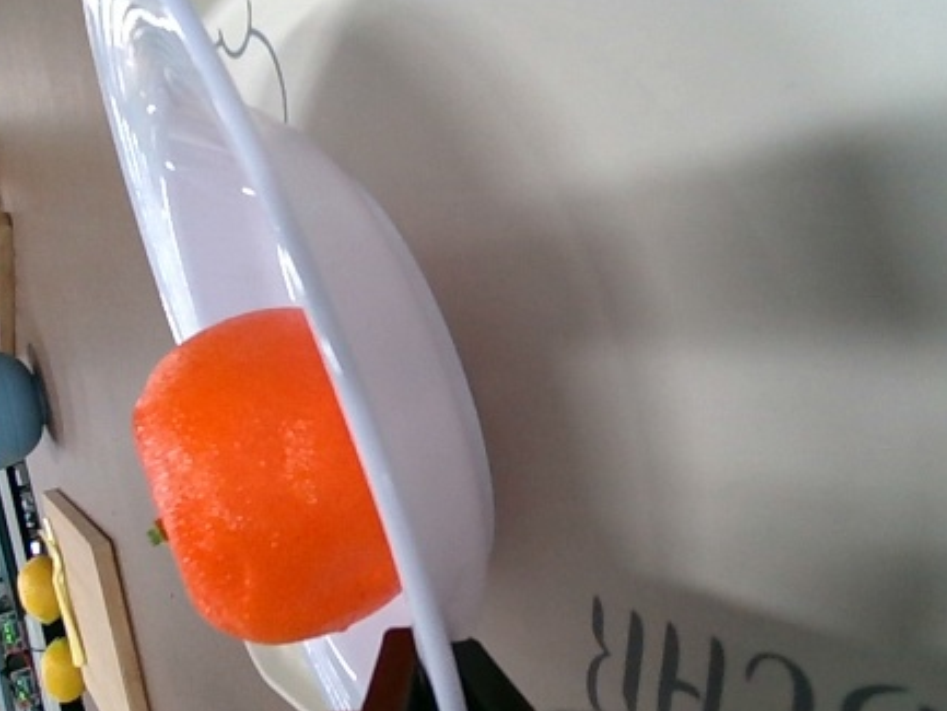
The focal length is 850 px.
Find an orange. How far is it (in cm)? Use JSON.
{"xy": [261, 491], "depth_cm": 15.5}
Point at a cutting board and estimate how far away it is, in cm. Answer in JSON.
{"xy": [114, 688], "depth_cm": 78.7}
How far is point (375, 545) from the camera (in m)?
0.159
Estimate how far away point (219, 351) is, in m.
0.169
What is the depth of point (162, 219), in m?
0.225
